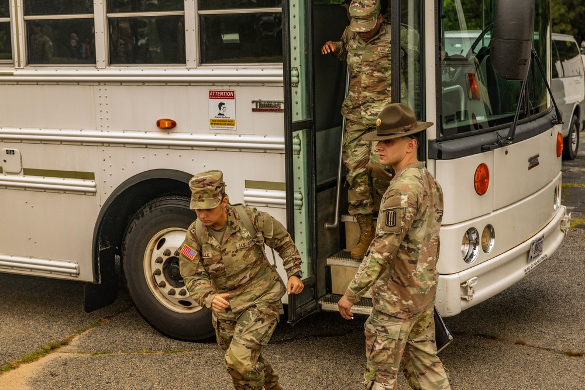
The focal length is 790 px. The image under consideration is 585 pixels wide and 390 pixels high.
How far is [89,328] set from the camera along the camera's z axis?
5.87 meters

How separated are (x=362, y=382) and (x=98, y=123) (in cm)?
251

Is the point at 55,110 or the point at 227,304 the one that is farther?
the point at 55,110

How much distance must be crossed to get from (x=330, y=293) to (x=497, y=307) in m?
1.75

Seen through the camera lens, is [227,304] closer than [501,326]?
Yes

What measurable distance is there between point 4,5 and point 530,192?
12.9 feet

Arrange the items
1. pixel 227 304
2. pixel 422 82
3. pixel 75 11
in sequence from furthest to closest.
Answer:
pixel 75 11 → pixel 422 82 → pixel 227 304

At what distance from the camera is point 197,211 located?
3859 millimetres

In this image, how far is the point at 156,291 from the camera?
5.47 metres

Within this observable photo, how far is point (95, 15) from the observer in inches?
209

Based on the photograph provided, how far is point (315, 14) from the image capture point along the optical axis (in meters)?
5.23

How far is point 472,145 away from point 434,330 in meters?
1.24

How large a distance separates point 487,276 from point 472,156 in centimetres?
76

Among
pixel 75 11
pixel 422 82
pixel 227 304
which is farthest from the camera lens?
pixel 75 11

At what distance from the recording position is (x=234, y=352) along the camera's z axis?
3.86 m

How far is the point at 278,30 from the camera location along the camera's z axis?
481 cm

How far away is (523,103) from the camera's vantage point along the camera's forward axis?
17.1 feet

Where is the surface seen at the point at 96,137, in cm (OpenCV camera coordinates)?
(-136, -40, 545)

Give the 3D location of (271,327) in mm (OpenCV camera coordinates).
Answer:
(-109, 679, 4016)

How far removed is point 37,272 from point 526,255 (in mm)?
3516

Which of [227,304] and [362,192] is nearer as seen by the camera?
[227,304]

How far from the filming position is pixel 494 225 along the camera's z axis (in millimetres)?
4820

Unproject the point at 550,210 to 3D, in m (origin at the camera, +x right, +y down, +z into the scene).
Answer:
(1.90, 0.12, 5.79)
